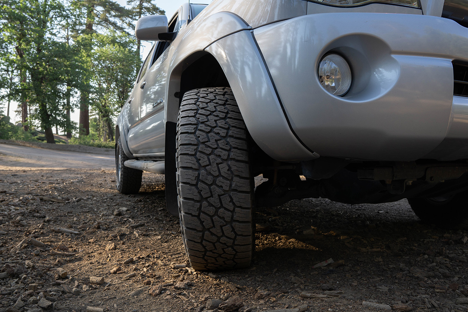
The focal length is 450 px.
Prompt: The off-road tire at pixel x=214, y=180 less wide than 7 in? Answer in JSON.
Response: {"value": false}

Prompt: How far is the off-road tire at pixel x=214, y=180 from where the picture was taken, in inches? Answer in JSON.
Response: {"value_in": 64.1}

